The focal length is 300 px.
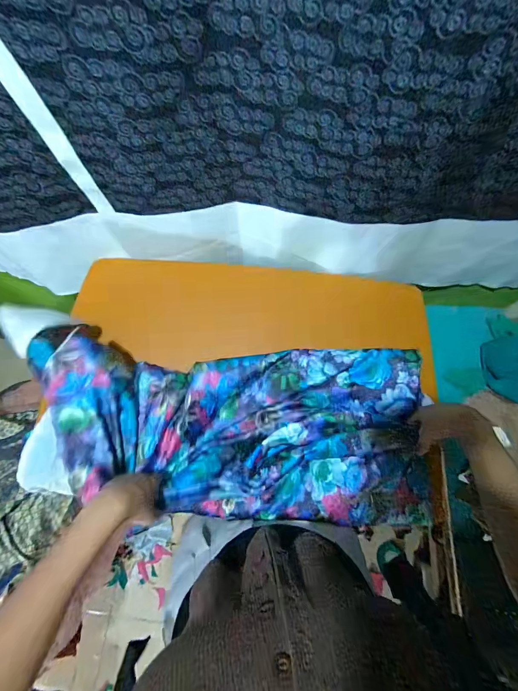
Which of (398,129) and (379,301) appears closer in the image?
(398,129)

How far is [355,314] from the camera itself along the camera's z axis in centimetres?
88.5

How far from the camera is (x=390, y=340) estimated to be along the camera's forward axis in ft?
2.722

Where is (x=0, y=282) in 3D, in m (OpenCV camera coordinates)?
(-0.788, -0.191, 0.916)

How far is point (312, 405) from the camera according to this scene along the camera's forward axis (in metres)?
0.538

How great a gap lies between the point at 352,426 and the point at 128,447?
371 mm

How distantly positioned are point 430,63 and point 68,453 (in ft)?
2.134

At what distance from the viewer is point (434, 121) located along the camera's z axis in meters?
0.363

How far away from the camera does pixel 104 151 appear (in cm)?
41.6

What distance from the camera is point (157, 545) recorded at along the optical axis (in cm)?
109.3

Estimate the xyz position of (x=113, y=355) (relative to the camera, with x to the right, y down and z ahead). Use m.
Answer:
(-0.247, 0.016, 0.509)

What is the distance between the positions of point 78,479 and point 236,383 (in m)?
0.275

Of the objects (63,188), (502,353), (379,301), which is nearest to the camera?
(63,188)

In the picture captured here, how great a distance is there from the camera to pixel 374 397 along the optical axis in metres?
0.548

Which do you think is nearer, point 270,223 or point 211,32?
point 211,32

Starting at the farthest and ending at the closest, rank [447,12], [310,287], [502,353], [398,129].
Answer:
[310,287]
[502,353]
[398,129]
[447,12]

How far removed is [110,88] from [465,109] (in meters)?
0.407

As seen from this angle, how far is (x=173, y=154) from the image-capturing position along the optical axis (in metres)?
0.430

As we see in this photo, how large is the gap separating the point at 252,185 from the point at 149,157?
0.535ft

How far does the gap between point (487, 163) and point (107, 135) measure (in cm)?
52.7

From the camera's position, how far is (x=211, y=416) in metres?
0.538

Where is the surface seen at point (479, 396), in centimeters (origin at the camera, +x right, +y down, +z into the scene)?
(48.9, 11.4, 66.8)

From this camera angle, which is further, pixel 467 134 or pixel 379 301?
pixel 379 301
